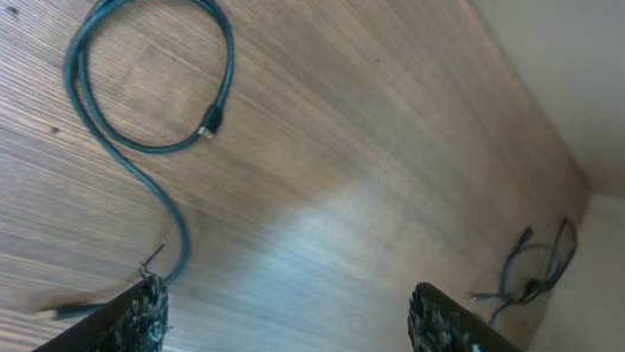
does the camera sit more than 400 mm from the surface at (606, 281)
yep
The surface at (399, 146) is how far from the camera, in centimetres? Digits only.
47.5
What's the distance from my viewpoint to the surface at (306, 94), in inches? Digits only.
15.0
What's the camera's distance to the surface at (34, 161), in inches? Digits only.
10.1
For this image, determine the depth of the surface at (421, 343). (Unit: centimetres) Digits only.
9.1
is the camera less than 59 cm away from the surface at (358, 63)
yep
